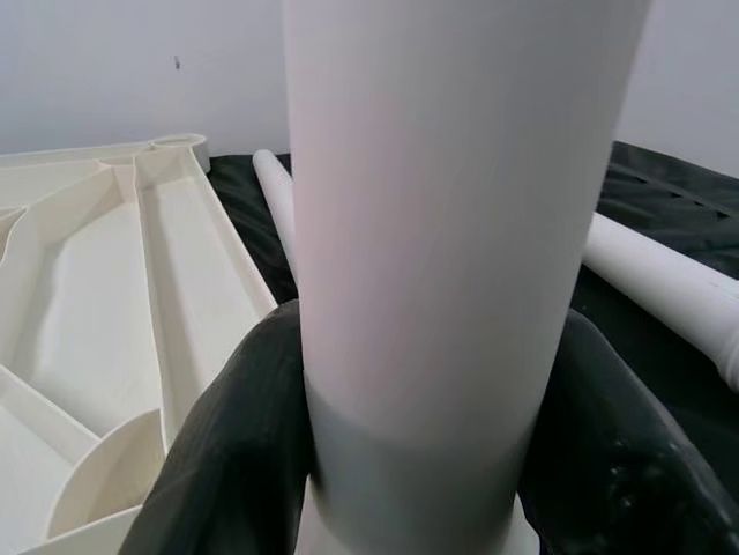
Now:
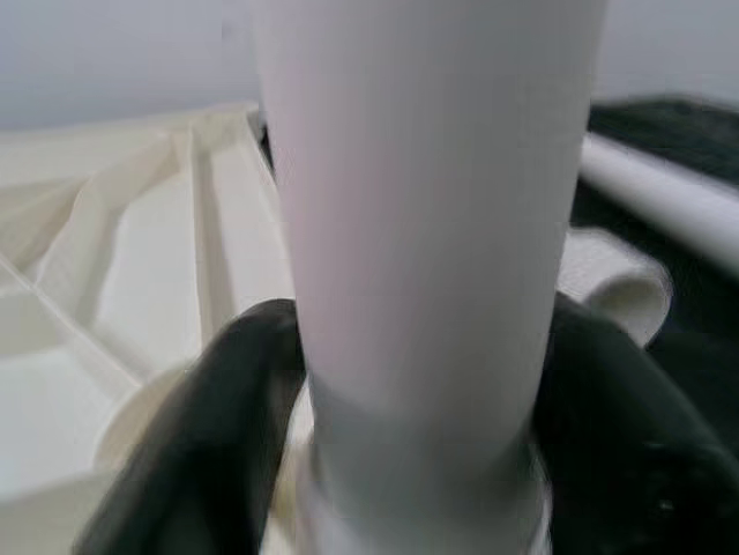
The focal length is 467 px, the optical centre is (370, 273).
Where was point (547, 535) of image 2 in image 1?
out of view
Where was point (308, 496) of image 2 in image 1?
moved
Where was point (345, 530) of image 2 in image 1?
out of view
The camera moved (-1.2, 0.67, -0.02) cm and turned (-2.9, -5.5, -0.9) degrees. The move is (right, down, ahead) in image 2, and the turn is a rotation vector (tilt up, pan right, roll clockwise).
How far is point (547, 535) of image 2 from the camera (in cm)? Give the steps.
Match in image 1: out of view, so can't triangulate
Depth ≈ 7.0 cm
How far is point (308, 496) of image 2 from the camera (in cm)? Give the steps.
Match in image 1: it moved, so can't triangulate
Depth ≈ 8.1 cm
